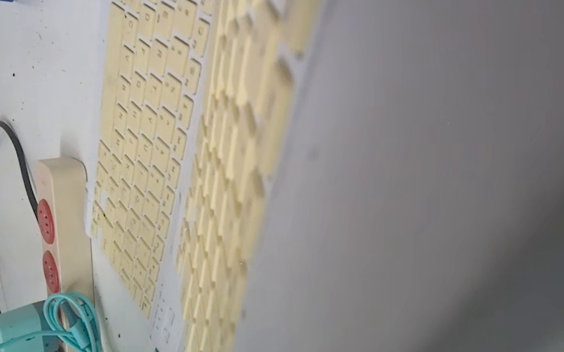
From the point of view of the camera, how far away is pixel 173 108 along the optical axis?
0.21 m

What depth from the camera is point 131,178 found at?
25.8 cm

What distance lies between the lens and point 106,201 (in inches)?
11.32

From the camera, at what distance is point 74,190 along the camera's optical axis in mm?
319

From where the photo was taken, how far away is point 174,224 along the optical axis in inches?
8.86

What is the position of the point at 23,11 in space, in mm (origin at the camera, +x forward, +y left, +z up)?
(387, 269, 158)

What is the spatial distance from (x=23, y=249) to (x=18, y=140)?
152 millimetres

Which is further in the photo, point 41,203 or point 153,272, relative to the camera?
point 41,203

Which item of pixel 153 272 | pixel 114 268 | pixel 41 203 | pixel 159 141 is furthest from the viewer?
pixel 41 203

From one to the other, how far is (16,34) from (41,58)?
3.27 inches

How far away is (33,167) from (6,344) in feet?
0.66

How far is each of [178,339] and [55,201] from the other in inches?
6.60

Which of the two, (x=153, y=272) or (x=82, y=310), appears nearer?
(x=153, y=272)

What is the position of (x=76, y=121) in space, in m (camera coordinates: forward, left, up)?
(0.319, 0.178, 0.044)

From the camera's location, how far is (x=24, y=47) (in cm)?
39.9

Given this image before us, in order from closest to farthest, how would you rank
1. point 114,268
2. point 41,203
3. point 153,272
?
point 153,272, point 114,268, point 41,203

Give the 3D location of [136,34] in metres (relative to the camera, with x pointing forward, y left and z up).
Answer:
(0.236, 0.090, 0.079)

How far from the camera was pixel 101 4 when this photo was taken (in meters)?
0.27

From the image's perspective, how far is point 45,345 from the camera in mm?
317

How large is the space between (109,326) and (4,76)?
35.3cm

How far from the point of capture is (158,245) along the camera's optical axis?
24.2 cm

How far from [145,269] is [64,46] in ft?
0.65
